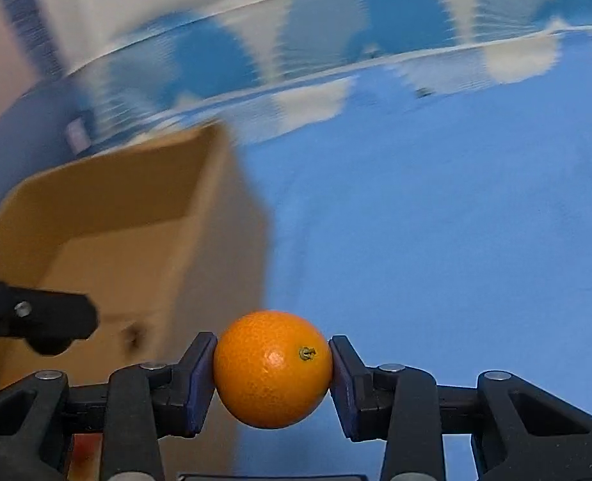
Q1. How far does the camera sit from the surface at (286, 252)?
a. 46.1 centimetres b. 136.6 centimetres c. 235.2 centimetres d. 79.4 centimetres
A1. a

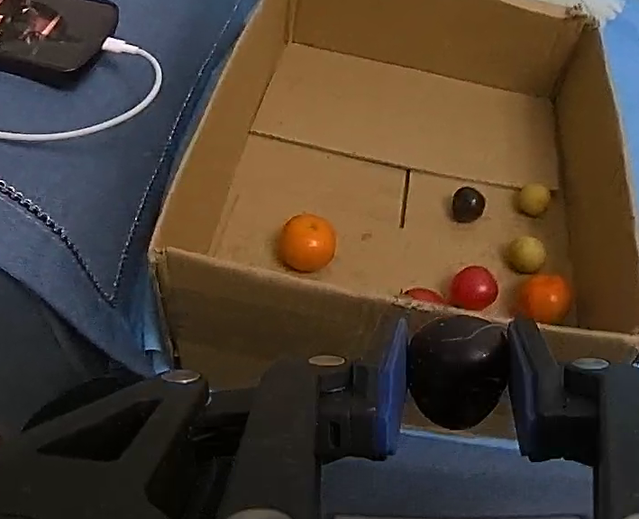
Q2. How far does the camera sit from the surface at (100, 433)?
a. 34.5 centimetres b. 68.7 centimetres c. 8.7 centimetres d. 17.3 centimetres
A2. c

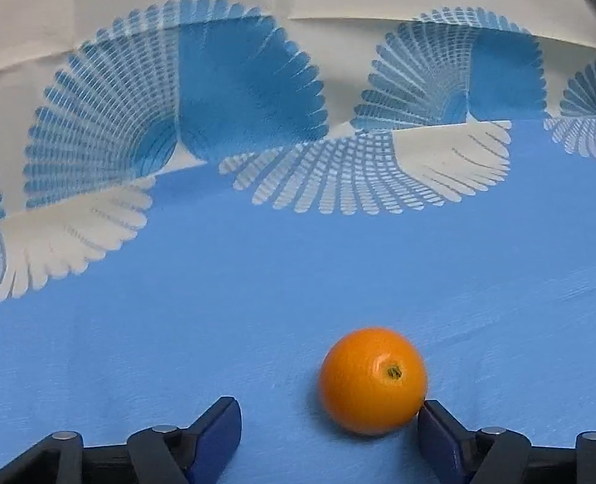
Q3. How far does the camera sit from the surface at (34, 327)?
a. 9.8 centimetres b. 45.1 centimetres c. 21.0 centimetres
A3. c

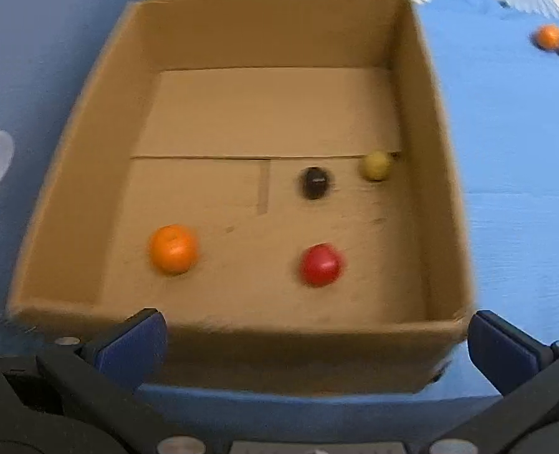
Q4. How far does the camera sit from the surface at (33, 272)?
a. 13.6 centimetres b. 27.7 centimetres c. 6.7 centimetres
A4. b

